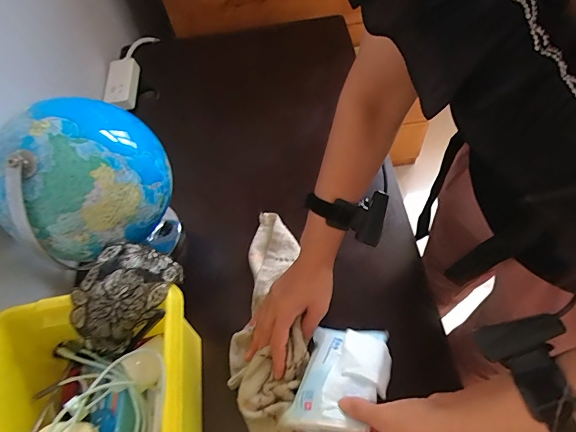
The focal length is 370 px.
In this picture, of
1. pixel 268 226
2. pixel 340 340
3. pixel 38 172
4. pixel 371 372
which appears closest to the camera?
pixel 38 172

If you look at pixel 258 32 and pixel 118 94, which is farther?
pixel 258 32

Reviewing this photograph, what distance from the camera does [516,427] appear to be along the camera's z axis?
293 millimetres

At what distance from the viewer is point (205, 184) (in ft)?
2.906

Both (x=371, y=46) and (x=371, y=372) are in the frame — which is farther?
(x=371, y=372)

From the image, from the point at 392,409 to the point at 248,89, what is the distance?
80.0cm

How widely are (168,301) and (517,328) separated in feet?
1.115

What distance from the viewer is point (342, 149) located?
42.2 centimetres

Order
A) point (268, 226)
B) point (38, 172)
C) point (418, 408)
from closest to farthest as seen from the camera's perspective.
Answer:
1. point (418, 408)
2. point (38, 172)
3. point (268, 226)

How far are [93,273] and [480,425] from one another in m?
0.389

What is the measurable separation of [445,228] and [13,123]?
2.262 ft

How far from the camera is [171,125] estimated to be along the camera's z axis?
2.856 ft

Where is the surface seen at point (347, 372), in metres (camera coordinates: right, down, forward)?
(0.066, 0.174, 0.413)

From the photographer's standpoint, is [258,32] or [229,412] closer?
[229,412]

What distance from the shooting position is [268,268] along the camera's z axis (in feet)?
1.848

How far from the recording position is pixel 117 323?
0.382 meters

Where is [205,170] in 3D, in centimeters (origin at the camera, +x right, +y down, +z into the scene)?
(-19.4, -10.7, 89.5)

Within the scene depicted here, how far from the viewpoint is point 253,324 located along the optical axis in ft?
1.681

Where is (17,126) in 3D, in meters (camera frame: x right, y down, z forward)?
(-0.275, -0.091, 0.391)

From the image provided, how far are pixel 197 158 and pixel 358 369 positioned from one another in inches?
25.07

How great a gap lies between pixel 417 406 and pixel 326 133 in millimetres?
728

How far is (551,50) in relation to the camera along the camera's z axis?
0.196 metres

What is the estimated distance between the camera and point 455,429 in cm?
31.4
